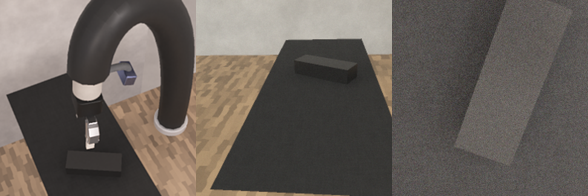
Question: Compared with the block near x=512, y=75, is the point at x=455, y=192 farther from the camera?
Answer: yes

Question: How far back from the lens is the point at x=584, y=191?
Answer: approx. 36.6cm

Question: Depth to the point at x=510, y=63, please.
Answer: approx. 30.8cm

